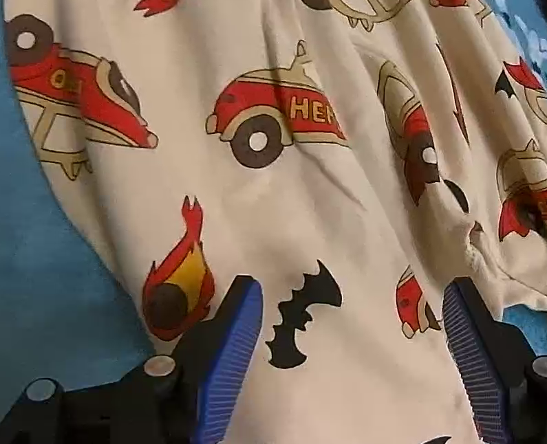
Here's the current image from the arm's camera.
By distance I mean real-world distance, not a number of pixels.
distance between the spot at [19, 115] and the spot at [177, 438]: 5.4 inches
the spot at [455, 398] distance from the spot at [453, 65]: 7.0 inches
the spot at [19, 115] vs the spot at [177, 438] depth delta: 2.9 inches
